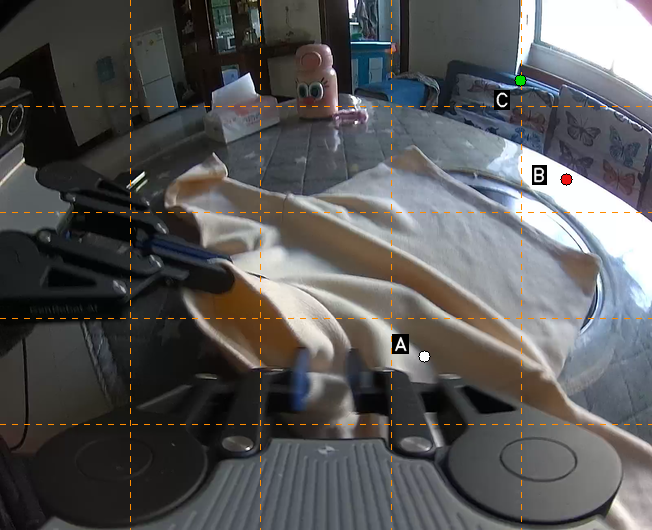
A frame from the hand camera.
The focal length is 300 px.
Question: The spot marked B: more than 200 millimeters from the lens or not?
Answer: Yes

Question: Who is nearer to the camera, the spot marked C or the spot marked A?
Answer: Comparing the spot marked C and the spot marked A, the smaller distance from the camera belongs to the spot marked A.

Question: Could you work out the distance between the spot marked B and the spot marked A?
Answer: The Euclidean distance from the spot marked B to the spot marked A measures 494 millimeters.

